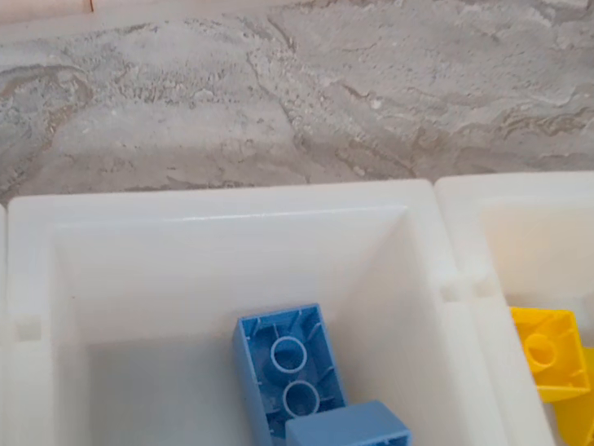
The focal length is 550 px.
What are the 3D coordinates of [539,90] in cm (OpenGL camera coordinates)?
(13.0, 6.3, -33.2)

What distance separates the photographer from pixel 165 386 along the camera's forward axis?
198mm

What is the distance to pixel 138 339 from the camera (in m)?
0.200

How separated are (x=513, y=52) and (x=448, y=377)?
0.246 meters

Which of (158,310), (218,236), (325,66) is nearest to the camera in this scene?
(218,236)

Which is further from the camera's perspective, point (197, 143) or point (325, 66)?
point (325, 66)

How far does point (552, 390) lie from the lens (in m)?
0.210

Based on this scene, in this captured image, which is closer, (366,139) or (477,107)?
(366,139)

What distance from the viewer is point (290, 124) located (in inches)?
11.09

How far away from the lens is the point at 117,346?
0.654 feet

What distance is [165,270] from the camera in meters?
0.166

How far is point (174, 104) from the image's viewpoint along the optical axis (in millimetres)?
272

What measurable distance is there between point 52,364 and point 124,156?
143mm

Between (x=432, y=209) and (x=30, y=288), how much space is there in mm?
113

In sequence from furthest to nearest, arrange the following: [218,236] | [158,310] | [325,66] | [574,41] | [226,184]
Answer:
1. [574,41]
2. [325,66]
3. [226,184]
4. [158,310]
5. [218,236]

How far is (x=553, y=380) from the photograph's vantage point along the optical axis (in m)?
0.216

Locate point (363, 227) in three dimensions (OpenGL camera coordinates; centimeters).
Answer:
(1.9, -0.3, -17.0)

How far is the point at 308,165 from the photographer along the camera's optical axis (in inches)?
10.67

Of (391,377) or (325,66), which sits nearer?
(391,377)

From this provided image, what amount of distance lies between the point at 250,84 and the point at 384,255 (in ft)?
0.466

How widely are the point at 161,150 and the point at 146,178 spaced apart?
1.6 cm

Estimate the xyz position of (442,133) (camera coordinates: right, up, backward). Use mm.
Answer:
(72, 39, -300)

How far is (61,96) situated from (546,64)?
0.262 metres
